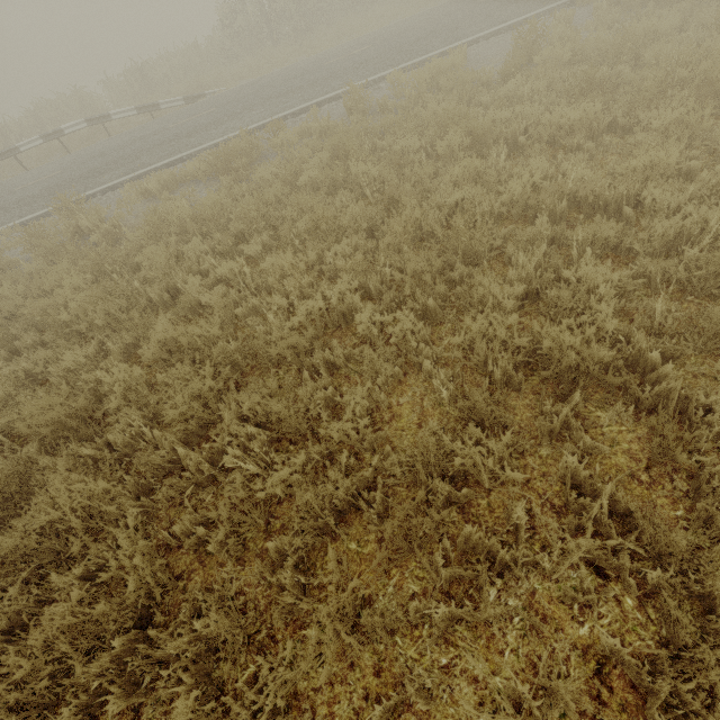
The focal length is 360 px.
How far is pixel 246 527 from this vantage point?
115 inches

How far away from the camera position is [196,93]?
15680 millimetres

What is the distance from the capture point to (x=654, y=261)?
133 inches

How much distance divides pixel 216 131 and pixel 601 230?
1127cm

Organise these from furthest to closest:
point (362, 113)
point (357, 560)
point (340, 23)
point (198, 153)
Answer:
point (340, 23) → point (198, 153) → point (362, 113) → point (357, 560)

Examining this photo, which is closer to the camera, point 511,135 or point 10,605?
point 10,605

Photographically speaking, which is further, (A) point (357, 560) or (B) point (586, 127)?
(B) point (586, 127)

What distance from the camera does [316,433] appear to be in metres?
3.51

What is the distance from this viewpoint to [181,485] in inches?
129

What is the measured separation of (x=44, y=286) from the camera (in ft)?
20.2

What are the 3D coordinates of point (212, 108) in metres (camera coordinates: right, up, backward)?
(-5.25, 8.92, -12.77)

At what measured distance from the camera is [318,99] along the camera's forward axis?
1025 centimetres

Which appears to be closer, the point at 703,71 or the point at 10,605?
the point at 10,605

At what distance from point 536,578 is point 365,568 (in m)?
1.16

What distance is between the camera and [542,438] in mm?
2752

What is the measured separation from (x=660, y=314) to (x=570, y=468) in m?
1.63

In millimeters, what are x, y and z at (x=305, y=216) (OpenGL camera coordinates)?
(-836, 2198, -5516)

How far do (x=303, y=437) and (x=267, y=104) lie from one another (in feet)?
38.9

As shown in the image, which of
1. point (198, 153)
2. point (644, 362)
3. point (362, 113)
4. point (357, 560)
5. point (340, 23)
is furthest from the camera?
point (340, 23)

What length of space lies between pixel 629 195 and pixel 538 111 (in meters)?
2.77

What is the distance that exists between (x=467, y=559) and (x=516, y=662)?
0.58 m

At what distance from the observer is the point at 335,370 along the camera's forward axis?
13.0 feet

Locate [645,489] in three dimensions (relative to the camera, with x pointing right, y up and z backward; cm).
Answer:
(199, -91, -251)
